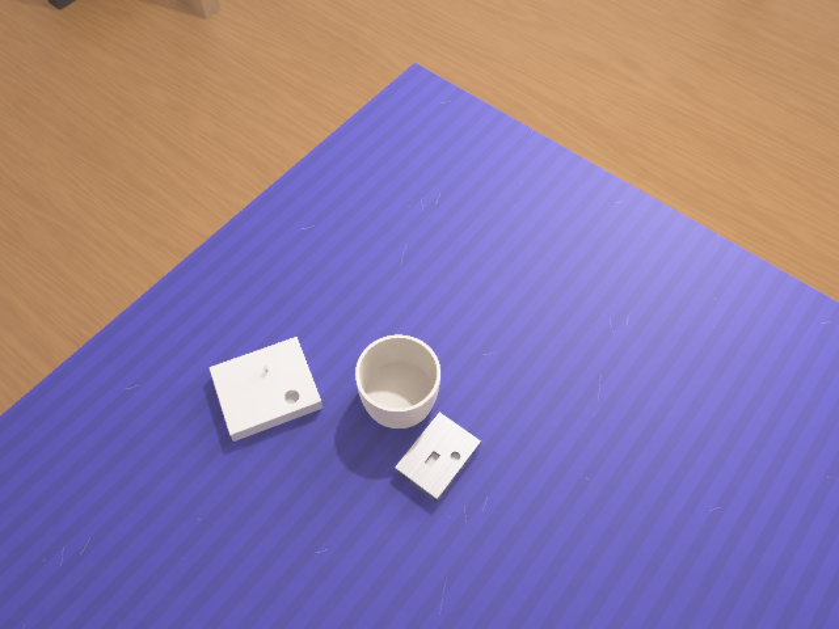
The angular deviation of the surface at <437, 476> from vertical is 90 deg.
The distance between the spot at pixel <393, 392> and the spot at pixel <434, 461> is 3 inches.
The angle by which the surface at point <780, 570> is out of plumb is 90 deg.
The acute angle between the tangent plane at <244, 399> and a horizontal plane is 0 deg.
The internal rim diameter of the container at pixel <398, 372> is 3 inches.
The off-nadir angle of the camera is 30 deg.
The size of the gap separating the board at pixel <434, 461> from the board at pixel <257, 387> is 4 inches.
